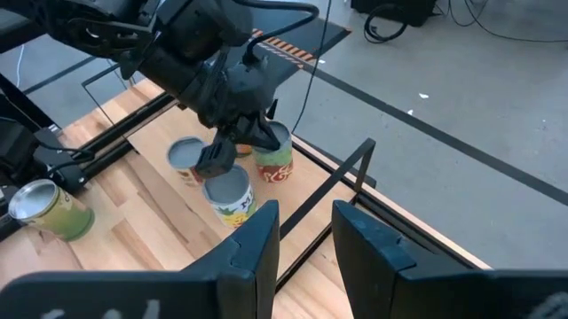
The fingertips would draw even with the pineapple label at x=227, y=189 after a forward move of 0.259m.
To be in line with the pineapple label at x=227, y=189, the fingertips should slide 0.083m left.
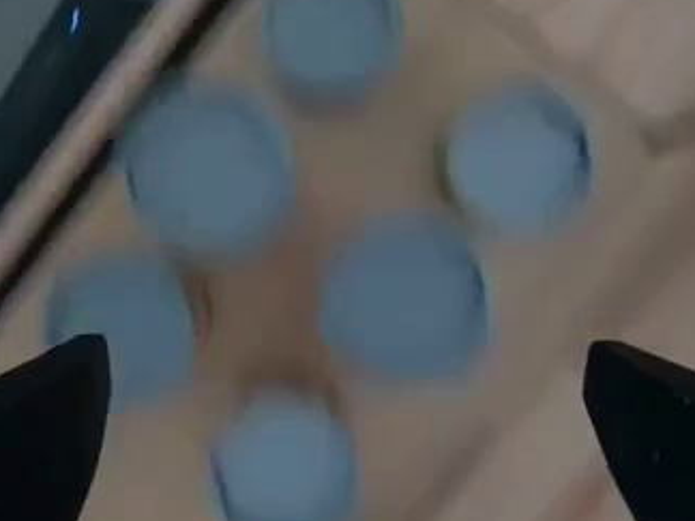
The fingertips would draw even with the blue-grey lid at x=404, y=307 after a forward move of 0.137m.
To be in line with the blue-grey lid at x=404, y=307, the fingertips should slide 0.027m right.
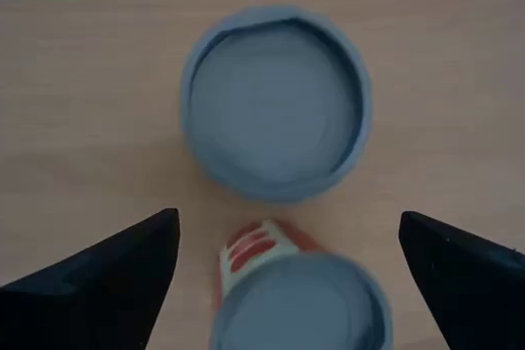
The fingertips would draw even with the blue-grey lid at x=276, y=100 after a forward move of 0.019m.
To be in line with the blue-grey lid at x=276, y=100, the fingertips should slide 0.007m left.
